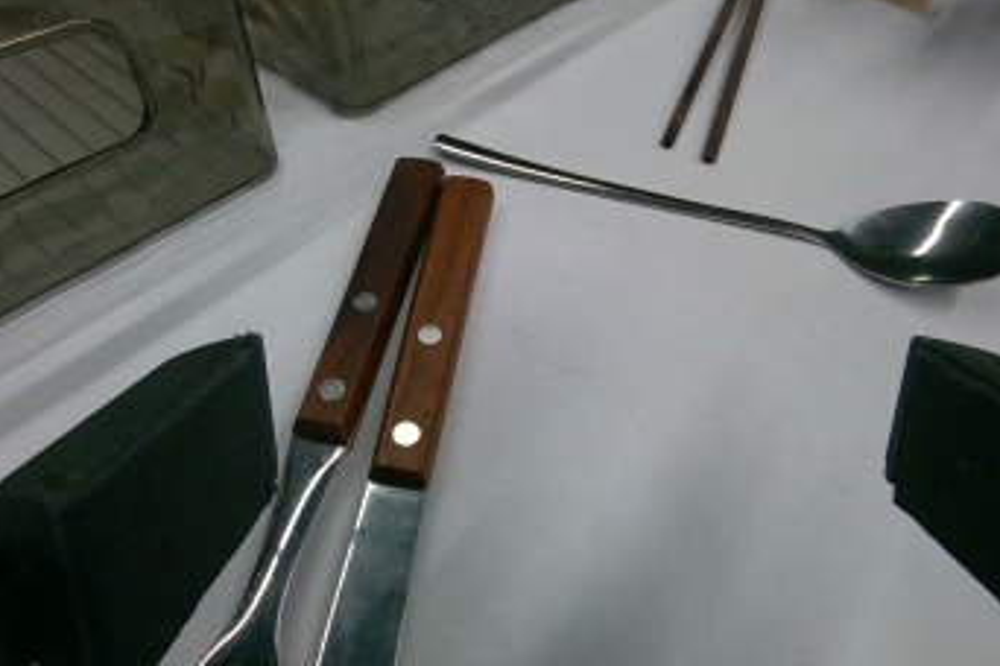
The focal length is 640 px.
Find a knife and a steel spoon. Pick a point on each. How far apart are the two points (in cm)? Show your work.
Knife: pixel (369, 600), depth ~ 12.4 cm
Steel spoon: pixel (940, 243), depth ~ 19.0 cm
Gap across the image ~ 17.4 cm
Depth gap = 19.0 - 12.4 = 6.6 cm
Total distance = sqrt(gap across the image**2 + depth gap**2) = sqrt(17.4**2 + 6.6**2) = 18.6 cm
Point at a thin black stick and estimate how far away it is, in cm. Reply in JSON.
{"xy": [732, 7], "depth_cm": 30.0}
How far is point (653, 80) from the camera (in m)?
0.260
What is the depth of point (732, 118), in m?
0.248
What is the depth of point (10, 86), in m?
0.134
